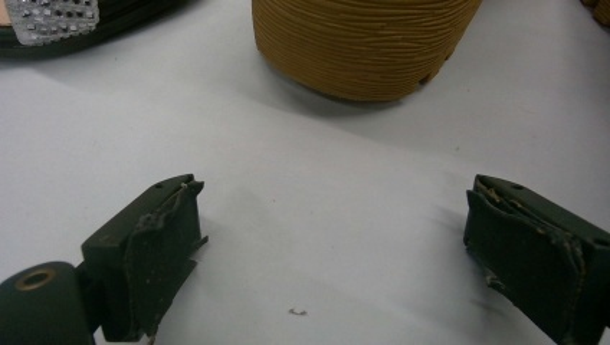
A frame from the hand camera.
is point [430, 58] behind point [514, 239] depth-wise
[A] No [B] Yes
-> B
is point [333, 35] behind point [140, 291] depth-wise
[A] No [B] Yes
-> B
is point [594, 249] behind point [482, 32] depth-wise
[A] No [B] Yes
-> A
What's the camera's distance to point [222, 308]?
[A] 6.7 inches [B] 3.6 inches
-> B
